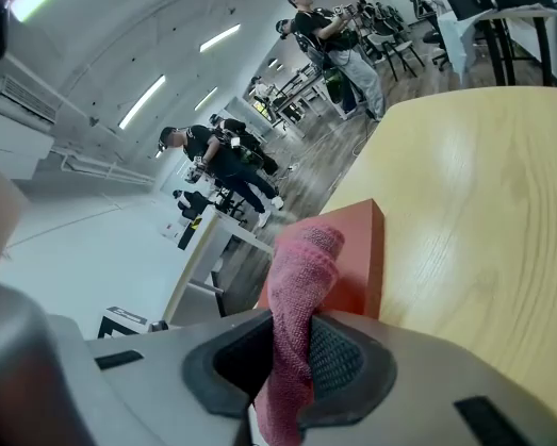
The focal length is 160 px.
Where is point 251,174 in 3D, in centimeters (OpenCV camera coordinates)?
(-32.2, -58.4, 187.8)

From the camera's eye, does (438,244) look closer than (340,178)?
Yes

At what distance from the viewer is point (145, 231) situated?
2.430 metres

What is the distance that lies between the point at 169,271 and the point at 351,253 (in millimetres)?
2376

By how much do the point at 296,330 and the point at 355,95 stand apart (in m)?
2.856

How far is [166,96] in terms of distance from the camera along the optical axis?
3667mm

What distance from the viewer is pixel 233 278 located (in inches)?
81.94

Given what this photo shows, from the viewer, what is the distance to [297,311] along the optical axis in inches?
3.18

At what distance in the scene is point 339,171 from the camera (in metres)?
1.518

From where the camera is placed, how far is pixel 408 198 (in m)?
0.162

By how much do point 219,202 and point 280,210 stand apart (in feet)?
4.711

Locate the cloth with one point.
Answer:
(298, 298)

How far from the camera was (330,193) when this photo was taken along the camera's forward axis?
4.781ft

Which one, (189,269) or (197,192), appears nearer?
(189,269)

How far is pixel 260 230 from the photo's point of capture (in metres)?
2.197

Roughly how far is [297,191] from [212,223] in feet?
3.970

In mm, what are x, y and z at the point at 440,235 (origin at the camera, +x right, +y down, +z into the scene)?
(160, 13, 115)
